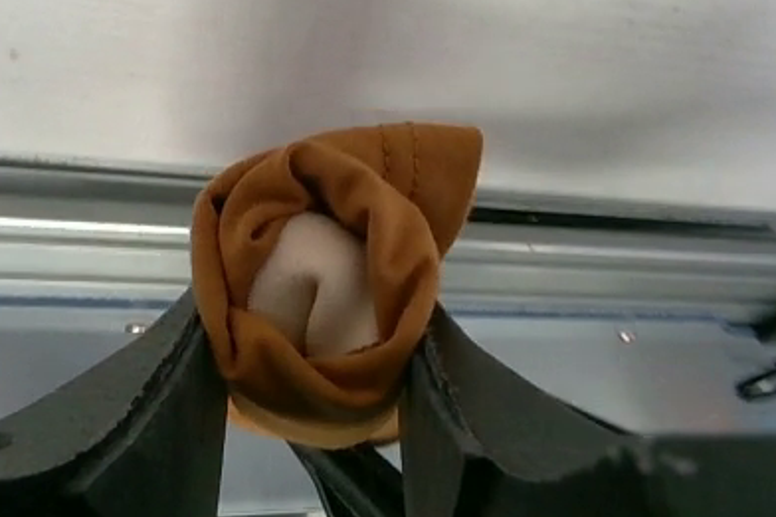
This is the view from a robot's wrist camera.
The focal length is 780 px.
What's the along-axis gap between the gripper tips and the brown cloth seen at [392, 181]?
about 0.8 centimetres
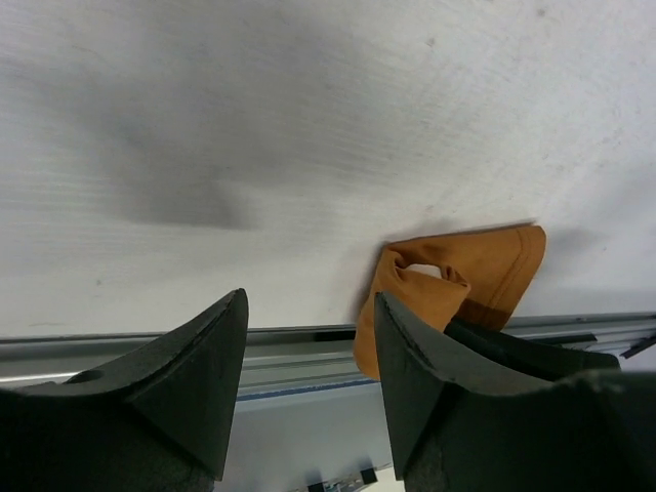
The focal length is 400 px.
What's the along-axis gap between the gripper tips and the brown cloth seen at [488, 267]?
about 6.2 centimetres
